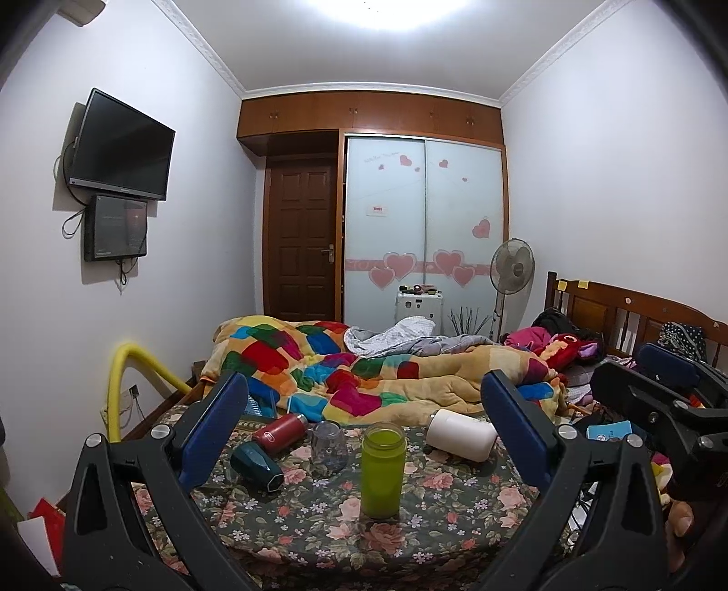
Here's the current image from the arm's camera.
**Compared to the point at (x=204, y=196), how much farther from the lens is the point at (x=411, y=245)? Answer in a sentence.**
That's about 0.58 metres.

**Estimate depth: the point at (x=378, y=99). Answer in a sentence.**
It's about 2.13 metres away.

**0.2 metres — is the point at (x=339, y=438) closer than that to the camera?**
nope

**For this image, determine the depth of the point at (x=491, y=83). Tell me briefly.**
Looks like 1.78 metres.

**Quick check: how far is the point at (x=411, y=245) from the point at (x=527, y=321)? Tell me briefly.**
Approximately 1.20 metres.

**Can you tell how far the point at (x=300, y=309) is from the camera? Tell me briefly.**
Maybe 3.10 metres.

